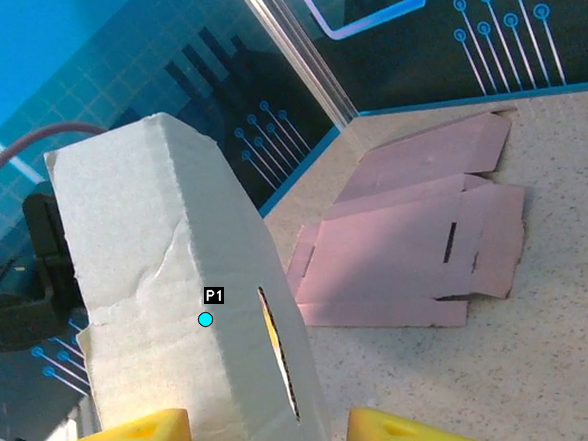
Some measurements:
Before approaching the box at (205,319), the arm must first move 14 millimeters left and 19 millimeters up.
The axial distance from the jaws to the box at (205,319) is 14 millimeters.
